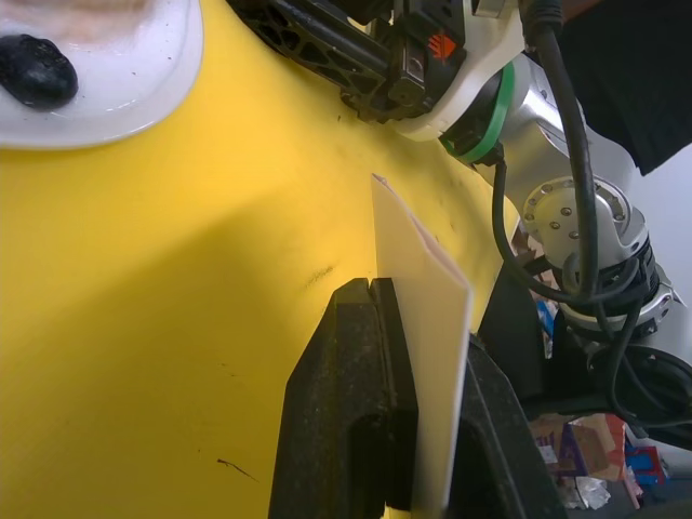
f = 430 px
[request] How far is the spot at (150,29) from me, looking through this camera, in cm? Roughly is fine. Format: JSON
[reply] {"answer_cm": 12}
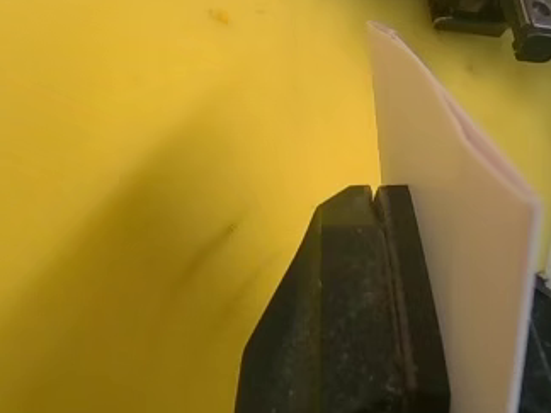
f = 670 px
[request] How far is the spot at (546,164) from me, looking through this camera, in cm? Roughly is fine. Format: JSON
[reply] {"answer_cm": 25}
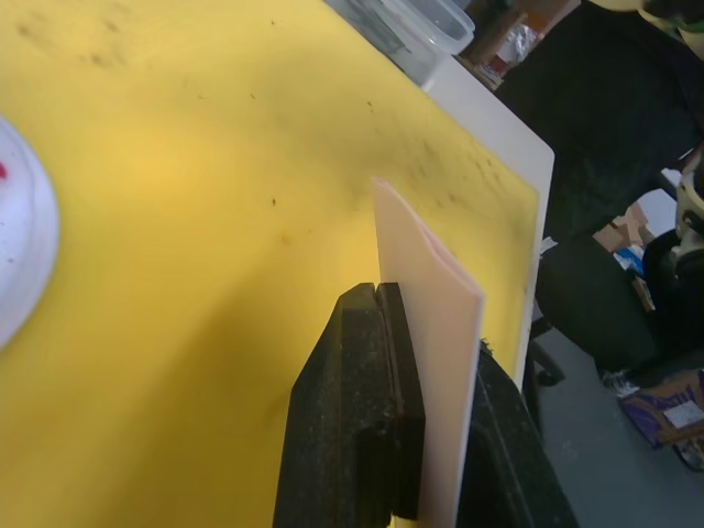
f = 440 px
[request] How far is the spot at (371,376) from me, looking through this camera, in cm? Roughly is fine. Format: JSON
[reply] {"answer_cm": 6}
